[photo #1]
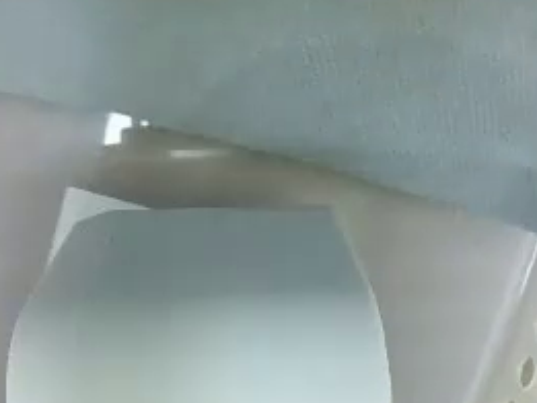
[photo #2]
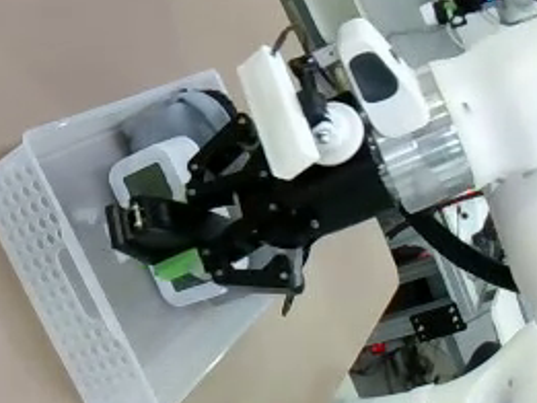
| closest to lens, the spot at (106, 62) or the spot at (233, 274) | spot at (233, 274) |
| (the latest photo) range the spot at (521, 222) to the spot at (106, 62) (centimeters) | 41.9 |
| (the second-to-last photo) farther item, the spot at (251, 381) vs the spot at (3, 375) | spot at (3, 375) |
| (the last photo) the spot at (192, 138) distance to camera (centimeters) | 64.3 |
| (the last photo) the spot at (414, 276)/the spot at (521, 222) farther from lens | spot at (414, 276) |
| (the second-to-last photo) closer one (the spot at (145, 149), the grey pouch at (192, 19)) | grey pouch at (192, 19) |
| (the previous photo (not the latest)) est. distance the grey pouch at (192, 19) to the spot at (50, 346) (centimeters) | 4.3 |
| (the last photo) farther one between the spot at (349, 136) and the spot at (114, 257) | spot at (114, 257) |
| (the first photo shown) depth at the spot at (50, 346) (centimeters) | 8.3 |
